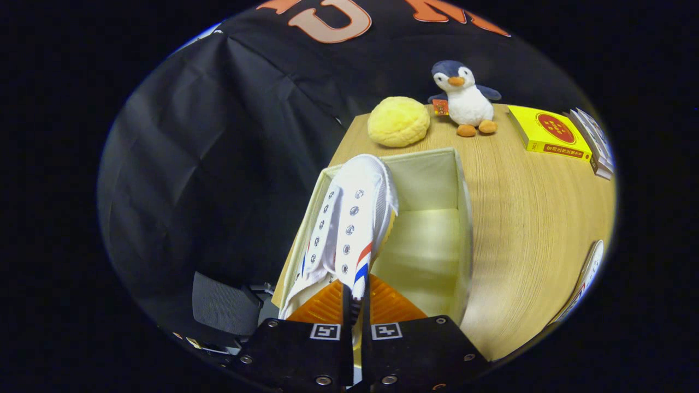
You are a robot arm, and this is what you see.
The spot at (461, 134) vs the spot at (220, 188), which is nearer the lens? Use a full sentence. Checking the spot at (461, 134) against the spot at (220, 188), the one with less depth is the spot at (461, 134).
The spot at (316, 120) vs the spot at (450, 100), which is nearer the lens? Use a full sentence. Checking the spot at (316, 120) against the spot at (450, 100), the one with less depth is the spot at (450, 100).
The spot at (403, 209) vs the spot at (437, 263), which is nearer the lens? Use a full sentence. Checking the spot at (403, 209) against the spot at (437, 263), the one with less depth is the spot at (437, 263).
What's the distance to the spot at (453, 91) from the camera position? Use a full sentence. Looking through the camera, the spot at (453, 91) is about 31.0 cm away.
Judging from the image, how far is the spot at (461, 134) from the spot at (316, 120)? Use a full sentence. Going straight from the spot at (461, 134) to the spot at (316, 120) covers 81.2 cm.
